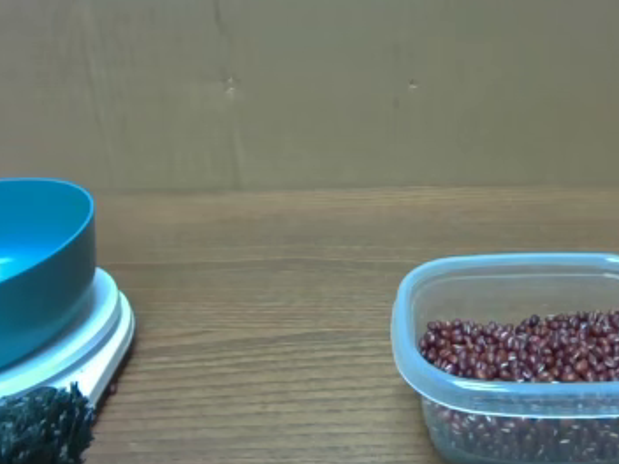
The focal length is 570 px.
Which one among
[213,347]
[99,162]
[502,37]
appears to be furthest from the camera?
[99,162]

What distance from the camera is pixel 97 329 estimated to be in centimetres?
37.4

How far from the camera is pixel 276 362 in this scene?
1.273ft

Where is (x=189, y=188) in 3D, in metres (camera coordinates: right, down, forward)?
(-0.135, -0.050, 0.668)

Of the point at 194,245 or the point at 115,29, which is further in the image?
the point at 115,29

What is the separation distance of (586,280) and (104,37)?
1.699 ft

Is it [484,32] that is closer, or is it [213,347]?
[213,347]

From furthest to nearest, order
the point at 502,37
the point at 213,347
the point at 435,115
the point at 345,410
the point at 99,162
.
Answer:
the point at 99,162, the point at 435,115, the point at 502,37, the point at 213,347, the point at 345,410

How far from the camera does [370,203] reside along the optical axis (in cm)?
59.5

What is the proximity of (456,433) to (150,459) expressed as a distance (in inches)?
6.65

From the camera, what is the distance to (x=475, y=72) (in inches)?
22.13

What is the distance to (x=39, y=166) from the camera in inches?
26.81

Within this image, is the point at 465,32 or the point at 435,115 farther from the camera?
the point at 435,115

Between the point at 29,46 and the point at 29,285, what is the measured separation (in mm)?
397

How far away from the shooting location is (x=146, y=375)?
1.277 feet

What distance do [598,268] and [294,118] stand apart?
37.1 cm

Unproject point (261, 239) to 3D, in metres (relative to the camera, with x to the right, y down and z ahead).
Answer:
(-0.043, 0.007, 0.543)

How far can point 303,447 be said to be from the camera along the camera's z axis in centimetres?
32.3

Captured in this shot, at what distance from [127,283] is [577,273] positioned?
352mm

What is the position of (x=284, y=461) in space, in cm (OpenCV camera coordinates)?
(-1.3, 12.4, 31.6)

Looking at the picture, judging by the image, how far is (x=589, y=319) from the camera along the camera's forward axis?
1.070ft

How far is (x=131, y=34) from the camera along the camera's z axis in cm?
59.6

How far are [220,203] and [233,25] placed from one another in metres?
0.184
